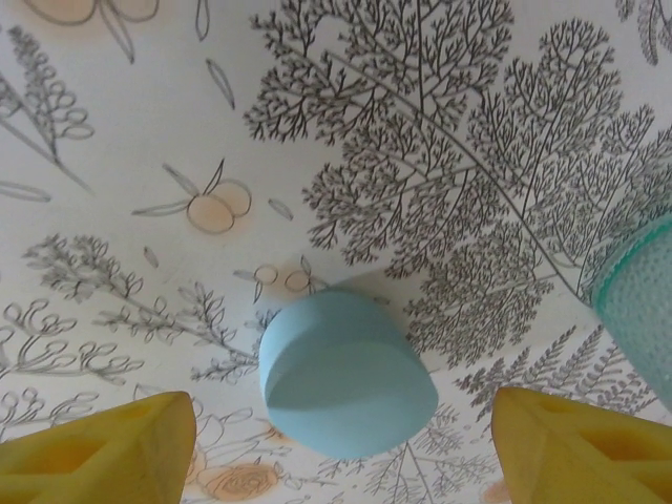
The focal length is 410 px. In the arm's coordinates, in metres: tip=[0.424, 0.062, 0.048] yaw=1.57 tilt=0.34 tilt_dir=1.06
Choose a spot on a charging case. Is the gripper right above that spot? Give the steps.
Charging case: at (347, 373)
Where the gripper would land: (333, 378)
Offset right in the picture ≈ 0.003 m
Offset up in the picture ≈ 0.001 m
Picture right, in the arm's axes = (cos(yaw), sin(yaw)) = (cos(1.57), sin(1.57)) = (0.001, 1.000)
Picture up, in the arm's axes = (-sin(yaw), cos(yaw)) = (-1.000, 0.001)
Move = offset right * picture right + offset up * picture up = 0.003 * (0.001, 1.000) + 0.001 * (-1.000, 0.001) = (-0.001, 0.003) m
Goal = tip + move = (0.424, 0.062) + (-0.001, 0.003) = (0.423, 0.065) m
Distance to move = sqrt((-0.001)^2 + 0.003^2) = 0.003 m
Lined up (within 0.02 m)? 0.003 < 0.02, so yes
